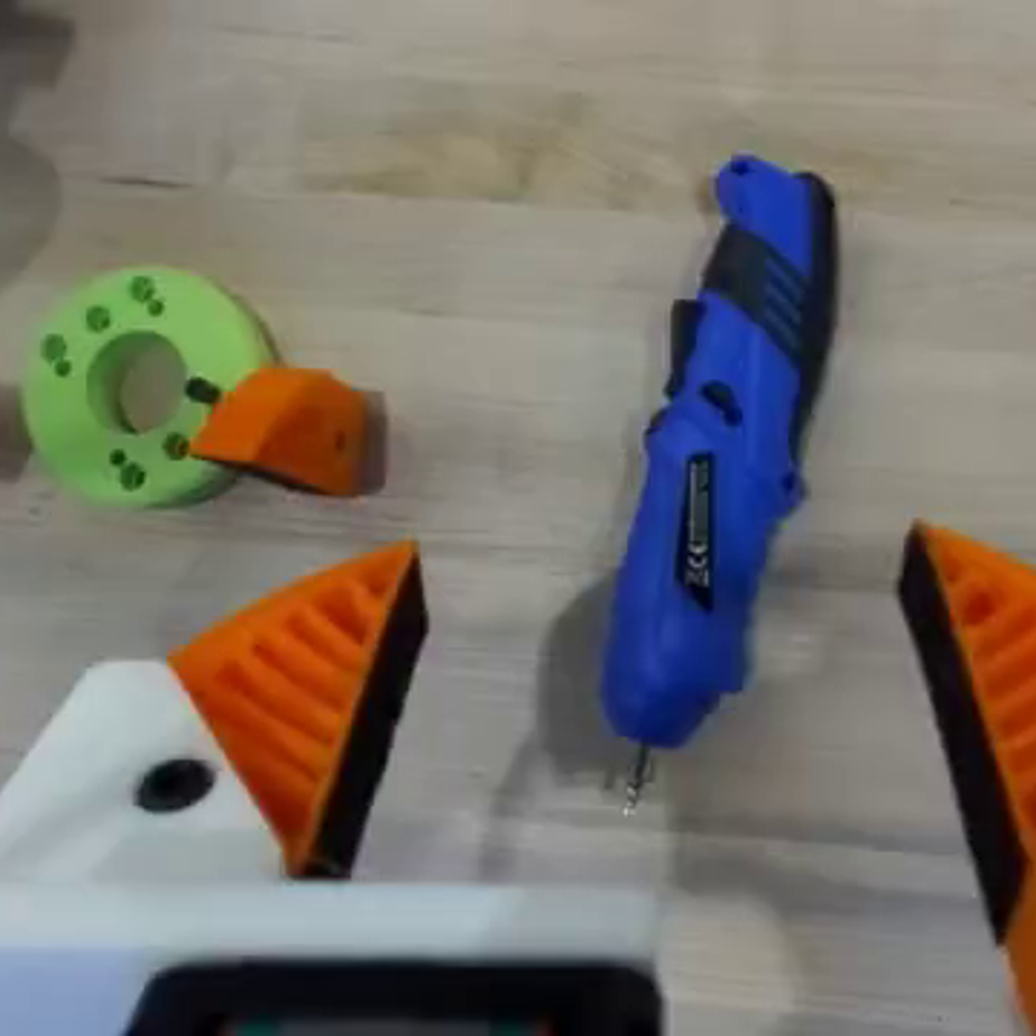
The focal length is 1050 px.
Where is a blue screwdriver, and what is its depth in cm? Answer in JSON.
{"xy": [752, 332], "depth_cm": 35.4}
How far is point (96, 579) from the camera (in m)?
0.394
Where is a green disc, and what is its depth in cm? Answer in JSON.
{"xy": [145, 306], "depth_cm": 38.5}
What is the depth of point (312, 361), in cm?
40.0
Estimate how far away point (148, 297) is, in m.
0.394
